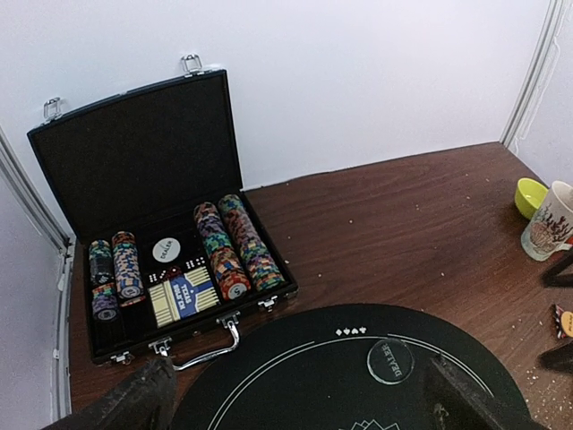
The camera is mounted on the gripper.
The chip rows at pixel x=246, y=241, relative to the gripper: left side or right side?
Left.
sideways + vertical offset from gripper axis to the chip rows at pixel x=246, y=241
Left: 7.5 centimeters, down: 11.3 centimeters.
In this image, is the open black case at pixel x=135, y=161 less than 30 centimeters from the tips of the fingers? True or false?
False.
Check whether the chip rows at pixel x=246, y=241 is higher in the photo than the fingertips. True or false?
True.
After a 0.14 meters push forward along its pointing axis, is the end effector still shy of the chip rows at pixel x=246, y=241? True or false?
True.
